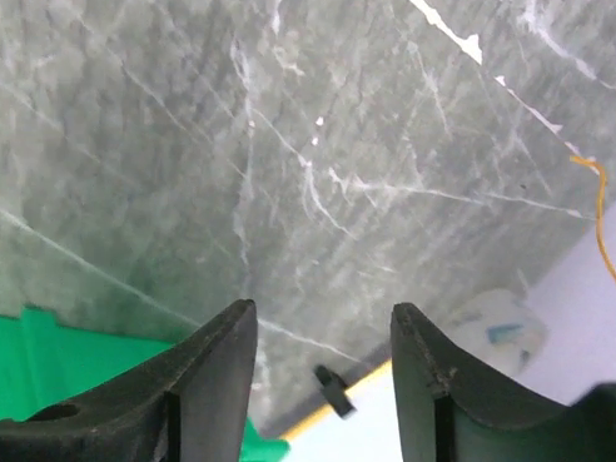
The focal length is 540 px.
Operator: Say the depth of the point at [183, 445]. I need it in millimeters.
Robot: 83
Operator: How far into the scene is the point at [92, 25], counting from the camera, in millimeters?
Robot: 193
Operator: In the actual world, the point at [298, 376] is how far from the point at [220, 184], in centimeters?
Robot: 19.9
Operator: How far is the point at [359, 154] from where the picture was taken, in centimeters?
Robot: 29.2
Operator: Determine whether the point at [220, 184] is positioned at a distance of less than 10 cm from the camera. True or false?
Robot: false
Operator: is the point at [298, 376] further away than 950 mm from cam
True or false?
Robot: false
